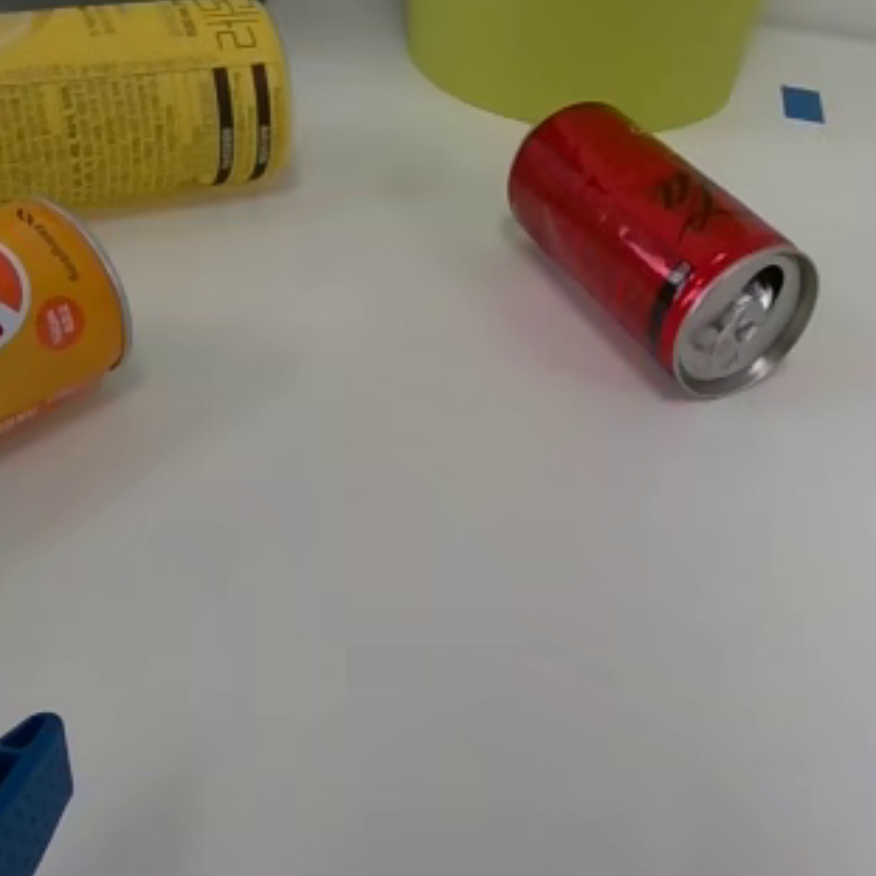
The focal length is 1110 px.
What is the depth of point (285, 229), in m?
0.390
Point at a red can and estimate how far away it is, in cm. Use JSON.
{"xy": [714, 294], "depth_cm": 31.0}
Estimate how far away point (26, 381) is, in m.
0.272
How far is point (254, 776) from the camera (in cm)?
22.6
